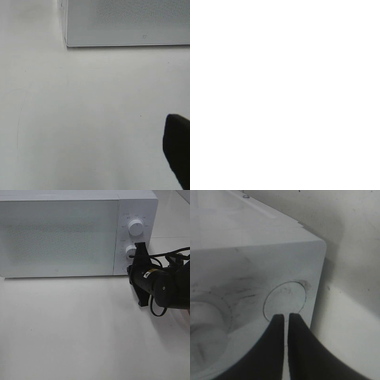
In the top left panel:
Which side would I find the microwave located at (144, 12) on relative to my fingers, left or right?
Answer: I'd say right.
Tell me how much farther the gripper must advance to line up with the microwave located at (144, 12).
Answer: 394 mm or so.
